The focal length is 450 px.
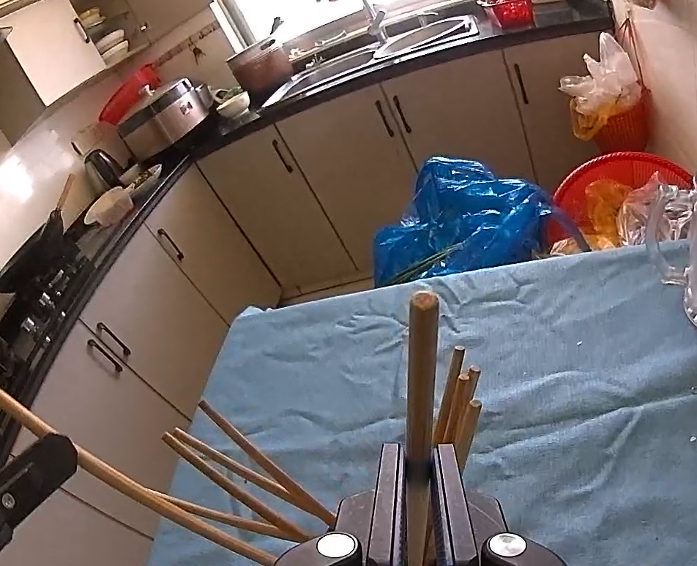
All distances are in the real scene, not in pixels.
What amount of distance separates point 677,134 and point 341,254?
1252 mm

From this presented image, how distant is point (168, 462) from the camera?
45.60 inches

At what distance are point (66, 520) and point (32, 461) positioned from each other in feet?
3.281

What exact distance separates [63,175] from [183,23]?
0.809 meters

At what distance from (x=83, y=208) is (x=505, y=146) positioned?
5.220 ft

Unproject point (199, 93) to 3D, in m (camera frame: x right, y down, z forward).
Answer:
(-0.585, -0.735, 1.559)

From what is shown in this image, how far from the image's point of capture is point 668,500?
0.816ft

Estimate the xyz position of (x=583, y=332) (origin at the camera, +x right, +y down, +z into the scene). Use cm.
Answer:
(23.1, 4.5, 40.0)

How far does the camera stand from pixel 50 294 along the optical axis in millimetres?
1097

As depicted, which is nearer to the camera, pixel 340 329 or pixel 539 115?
pixel 340 329

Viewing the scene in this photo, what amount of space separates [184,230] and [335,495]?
4.077 ft

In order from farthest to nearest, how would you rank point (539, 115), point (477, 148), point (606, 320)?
point (477, 148) > point (539, 115) > point (606, 320)

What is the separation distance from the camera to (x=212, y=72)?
5.909 ft

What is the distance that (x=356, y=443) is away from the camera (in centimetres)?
42.4

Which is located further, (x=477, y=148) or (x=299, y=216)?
(x=299, y=216)

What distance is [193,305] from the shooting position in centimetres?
142.6

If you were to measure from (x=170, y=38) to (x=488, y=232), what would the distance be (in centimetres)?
179.1

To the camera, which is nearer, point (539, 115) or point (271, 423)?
point (271, 423)

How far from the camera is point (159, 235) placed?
1.336m

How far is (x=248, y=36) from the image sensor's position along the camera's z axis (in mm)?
1776

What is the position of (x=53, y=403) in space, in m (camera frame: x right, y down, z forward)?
(-0.715, 0.253, 0.875)

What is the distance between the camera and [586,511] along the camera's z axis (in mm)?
278

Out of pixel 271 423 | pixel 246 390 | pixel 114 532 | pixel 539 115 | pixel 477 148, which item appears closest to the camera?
pixel 271 423
